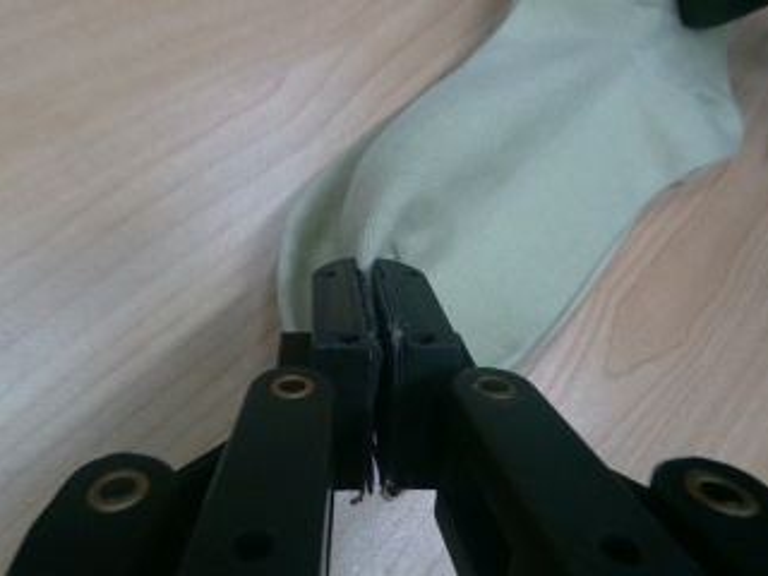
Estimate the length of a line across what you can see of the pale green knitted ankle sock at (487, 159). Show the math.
Physical size ≈ 7.6 cm
Opposite edges: (424, 96), (600, 270)
Apparent size = sqrt((600 - 424)^2 + (270 - 96)^2) = 247 px
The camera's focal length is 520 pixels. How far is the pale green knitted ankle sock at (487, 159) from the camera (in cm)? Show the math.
Depth = focal length * physical size / apparent size = 520 * 7.6 / 247 = 16.0 cm
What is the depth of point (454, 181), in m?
0.137
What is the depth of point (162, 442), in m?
0.117
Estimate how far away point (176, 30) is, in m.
0.159
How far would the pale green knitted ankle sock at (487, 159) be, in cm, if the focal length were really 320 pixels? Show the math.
Depth = focal length * physical size / apparent size = 320 * 7.6 / 247 = 9.8 cm
